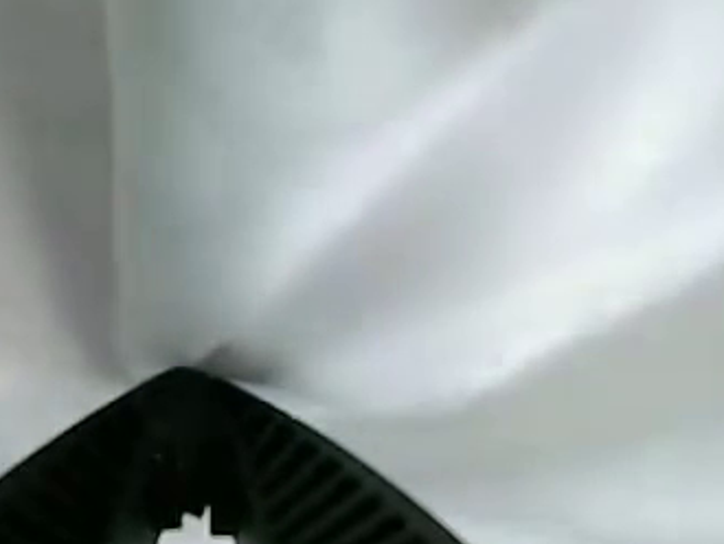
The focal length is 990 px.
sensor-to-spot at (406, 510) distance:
10.5cm
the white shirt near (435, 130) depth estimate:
11.5cm
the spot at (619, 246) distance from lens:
12.5cm
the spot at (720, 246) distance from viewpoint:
12.7cm
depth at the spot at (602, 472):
14.2cm
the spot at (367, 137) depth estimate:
11.5cm
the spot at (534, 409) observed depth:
13.6cm
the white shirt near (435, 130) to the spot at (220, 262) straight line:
3.0cm
